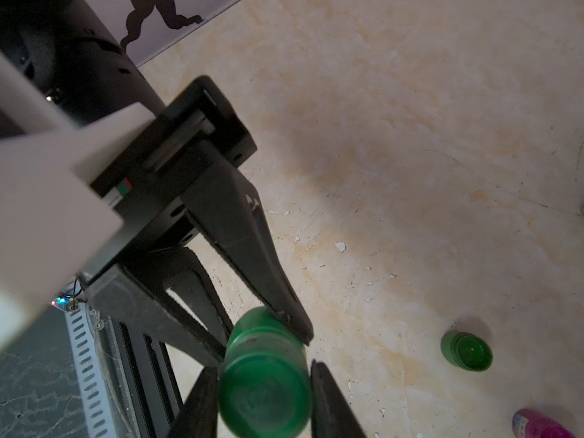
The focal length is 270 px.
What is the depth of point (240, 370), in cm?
8.8
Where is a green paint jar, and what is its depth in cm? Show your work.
Location: (265, 384)
Edges: (220, 377), (309, 377)
Apparent span = 309 − 220 = 89 px
Actual span ≈ 2.9 cm
Depth = focal length × actual span ÷ apparent span = 270 × 2.9 ÷ 89 = 8.8 cm
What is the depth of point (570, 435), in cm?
22.7
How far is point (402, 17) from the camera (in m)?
0.395
